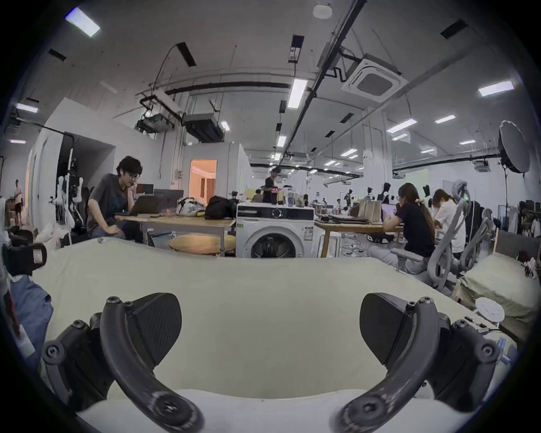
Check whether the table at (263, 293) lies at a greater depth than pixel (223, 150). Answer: No.
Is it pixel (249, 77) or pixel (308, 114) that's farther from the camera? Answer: pixel (308, 114)
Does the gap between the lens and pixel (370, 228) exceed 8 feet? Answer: No.
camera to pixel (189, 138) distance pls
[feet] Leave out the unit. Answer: 18.5
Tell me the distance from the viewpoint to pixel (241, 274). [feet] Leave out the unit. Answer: 2.1
